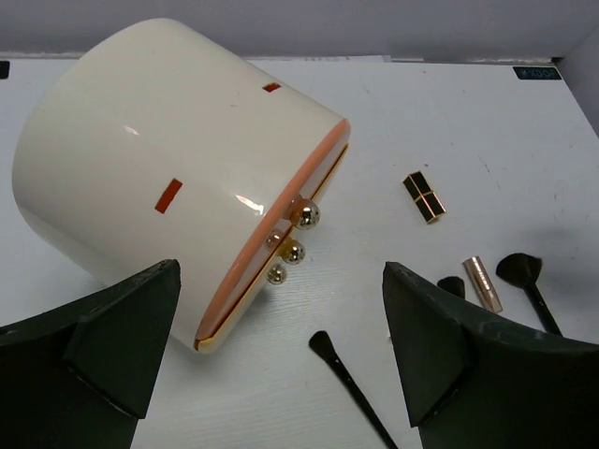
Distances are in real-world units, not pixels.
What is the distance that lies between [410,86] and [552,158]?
0.922ft

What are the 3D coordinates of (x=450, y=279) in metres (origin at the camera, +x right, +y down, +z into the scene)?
(0.217, 0.070, 0.502)

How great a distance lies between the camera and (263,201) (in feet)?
0.73

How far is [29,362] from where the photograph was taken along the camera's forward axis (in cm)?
6.7

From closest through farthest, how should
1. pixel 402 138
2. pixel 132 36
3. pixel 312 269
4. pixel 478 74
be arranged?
1. pixel 132 36
2. pixel 312 269
3. pixel 402 138
4. pixel 478 74

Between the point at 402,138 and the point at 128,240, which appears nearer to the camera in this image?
the point at 128,240

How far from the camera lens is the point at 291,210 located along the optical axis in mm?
257

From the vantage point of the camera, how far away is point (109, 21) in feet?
1.67

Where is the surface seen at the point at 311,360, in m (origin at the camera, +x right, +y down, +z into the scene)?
(0.022, 0.156, 0.432)

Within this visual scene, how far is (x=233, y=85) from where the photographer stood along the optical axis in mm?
253

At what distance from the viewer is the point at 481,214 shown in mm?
563

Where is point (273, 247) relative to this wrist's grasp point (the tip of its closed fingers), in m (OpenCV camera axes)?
(-0.009, -0.001, 0.140)

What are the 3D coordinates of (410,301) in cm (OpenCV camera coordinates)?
(3.7, 2.3, 11.4)

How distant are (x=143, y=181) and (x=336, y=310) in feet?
1.01

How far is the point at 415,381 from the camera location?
11.0cm

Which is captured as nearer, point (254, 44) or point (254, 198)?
point (254, 198)

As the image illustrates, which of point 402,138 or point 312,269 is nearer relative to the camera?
point 312,269

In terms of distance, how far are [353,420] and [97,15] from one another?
0.62 metres

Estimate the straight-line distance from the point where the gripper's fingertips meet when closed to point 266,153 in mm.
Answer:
106

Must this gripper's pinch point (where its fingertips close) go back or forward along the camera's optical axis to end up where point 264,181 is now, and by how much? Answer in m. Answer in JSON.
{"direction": "forward", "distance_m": 0.077}

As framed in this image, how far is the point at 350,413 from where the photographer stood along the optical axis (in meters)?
0.42

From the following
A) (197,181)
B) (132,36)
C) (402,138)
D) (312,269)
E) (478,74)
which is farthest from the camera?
(478,74)

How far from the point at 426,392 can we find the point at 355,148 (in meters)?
0.50

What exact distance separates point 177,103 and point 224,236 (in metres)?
0.09

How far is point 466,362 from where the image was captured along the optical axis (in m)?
0.08

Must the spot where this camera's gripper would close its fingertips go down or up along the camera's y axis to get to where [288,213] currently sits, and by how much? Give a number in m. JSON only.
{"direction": "up", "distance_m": 0.026}

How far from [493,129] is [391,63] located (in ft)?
0.71
